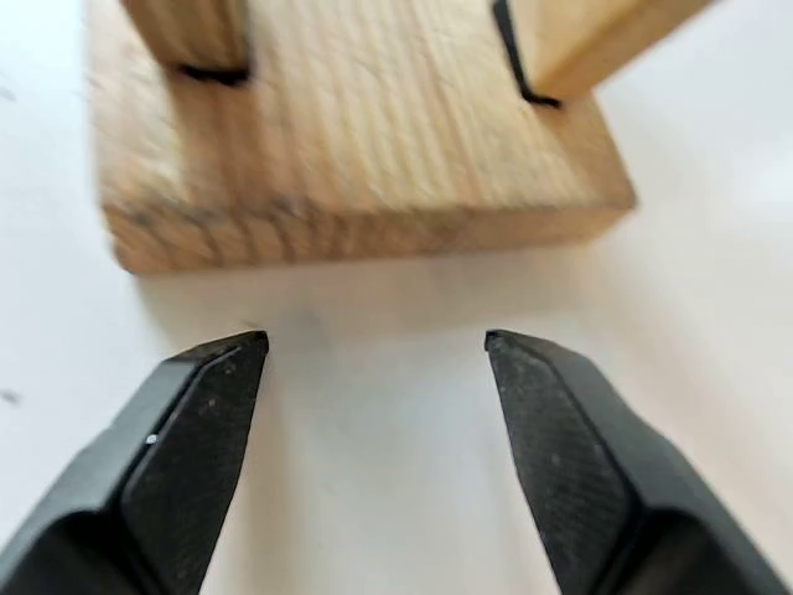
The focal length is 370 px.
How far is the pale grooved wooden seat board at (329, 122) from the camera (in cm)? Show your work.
True size ≈ 14.2 cm
Edge pixels: (97, 138), (594, 105)
Size in the image = √((594 - 97)² + (138 - 105)²) = 498 px
Depth = focal length × true size / size in the image = 370 × 14.2 / 498 = 10.6 cm
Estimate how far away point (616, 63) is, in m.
0.10
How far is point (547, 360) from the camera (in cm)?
7.2
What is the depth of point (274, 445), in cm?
9.4
